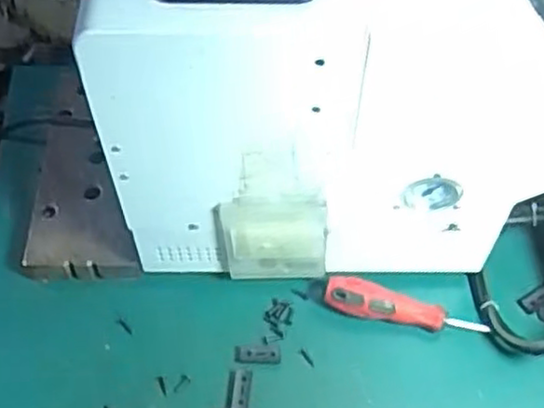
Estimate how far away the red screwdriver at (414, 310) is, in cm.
59.9
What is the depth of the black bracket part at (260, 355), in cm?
58.8
